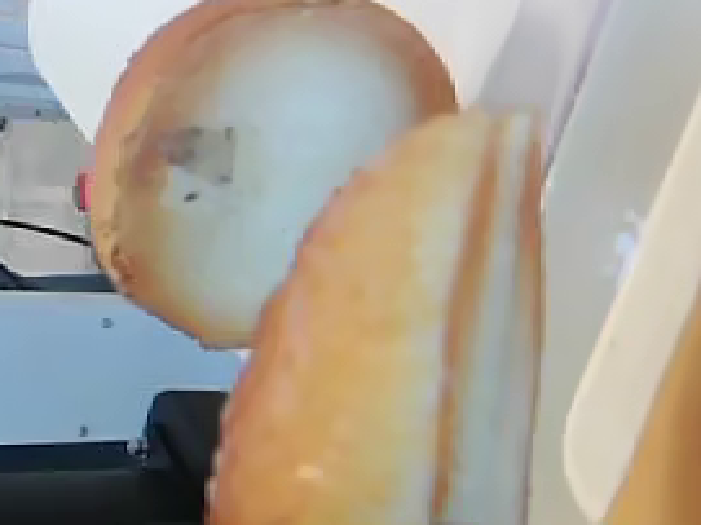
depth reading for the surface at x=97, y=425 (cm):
100.1
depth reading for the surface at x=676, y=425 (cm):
19.8
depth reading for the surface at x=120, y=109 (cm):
28.7
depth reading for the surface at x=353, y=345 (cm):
11.2
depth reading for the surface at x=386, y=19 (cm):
30.3
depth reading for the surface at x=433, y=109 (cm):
31.4
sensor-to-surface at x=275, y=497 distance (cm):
11.0
